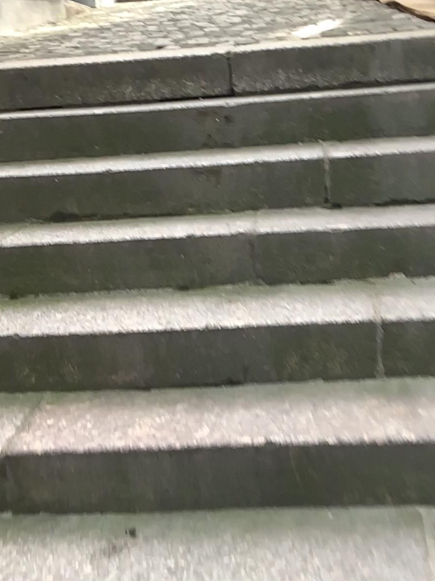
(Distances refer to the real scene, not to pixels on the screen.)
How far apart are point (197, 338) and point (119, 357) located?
20 centimetres

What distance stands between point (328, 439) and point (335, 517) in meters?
0.16

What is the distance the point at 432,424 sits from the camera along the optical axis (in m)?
1.74

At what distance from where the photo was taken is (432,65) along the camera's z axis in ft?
9.35

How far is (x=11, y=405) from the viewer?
203 centimetres

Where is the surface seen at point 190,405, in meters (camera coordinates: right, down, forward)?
(-0.06, 0.27, 1.92)

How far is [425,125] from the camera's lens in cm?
266

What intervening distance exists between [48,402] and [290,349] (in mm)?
614

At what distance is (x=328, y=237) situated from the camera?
7.33 ft

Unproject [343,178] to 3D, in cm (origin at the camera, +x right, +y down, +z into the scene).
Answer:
(40, -35, 247)

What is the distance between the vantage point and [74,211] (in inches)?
101

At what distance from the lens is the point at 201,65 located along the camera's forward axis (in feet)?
9.69

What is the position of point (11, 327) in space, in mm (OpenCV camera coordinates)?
(-539, 94, 2125)

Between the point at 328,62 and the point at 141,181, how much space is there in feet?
2.84

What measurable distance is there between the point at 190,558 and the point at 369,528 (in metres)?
0.37

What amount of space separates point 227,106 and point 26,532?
5.53ft

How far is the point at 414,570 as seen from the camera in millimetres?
1544

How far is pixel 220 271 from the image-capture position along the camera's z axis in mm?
2262
